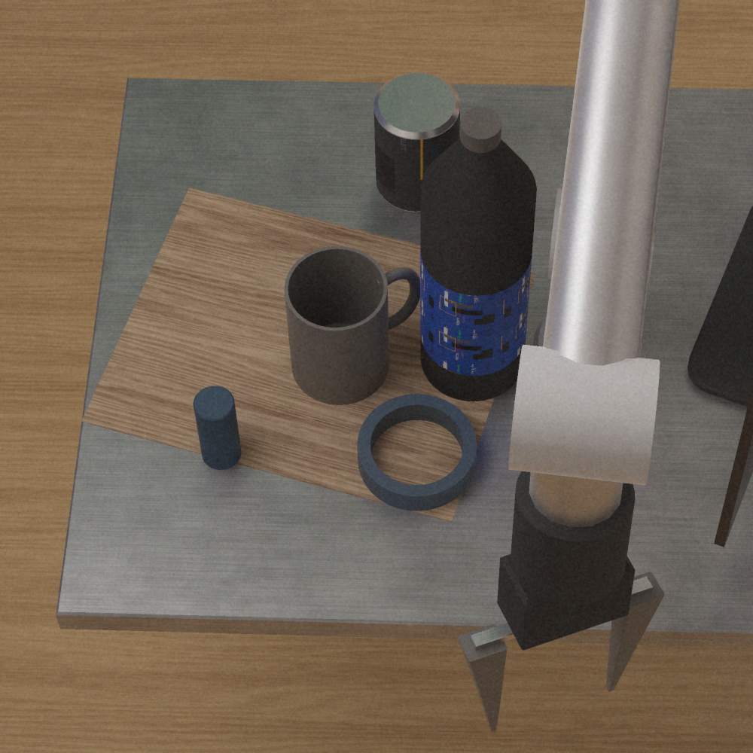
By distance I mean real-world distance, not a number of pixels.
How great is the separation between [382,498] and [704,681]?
2.617 ft

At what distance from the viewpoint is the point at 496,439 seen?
1.750 metres

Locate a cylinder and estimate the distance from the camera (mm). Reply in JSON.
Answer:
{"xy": [217, 427], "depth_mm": 1680}

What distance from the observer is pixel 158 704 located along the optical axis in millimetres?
2377

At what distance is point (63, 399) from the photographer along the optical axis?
2.598m

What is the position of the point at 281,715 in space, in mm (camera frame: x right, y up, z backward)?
(-107, -380, -2367)

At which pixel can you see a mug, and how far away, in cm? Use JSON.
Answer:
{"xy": [340, 303], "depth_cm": 178.4}

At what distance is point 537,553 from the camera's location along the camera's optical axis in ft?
4.098

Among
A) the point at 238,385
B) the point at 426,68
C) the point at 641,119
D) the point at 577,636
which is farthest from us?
the point at 426,68

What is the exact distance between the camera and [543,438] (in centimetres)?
116.5

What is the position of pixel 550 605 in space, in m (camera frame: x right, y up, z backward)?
(0.106, -0.140, -1.291)

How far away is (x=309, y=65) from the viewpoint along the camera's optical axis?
2882 millimetres

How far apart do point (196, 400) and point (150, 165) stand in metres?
0.319

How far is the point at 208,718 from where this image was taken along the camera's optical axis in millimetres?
2366

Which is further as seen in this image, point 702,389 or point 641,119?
point 702,389

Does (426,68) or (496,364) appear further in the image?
(426,68)

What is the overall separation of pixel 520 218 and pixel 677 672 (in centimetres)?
95.4

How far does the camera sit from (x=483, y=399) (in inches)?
69.60

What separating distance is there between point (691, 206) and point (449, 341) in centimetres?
30.7
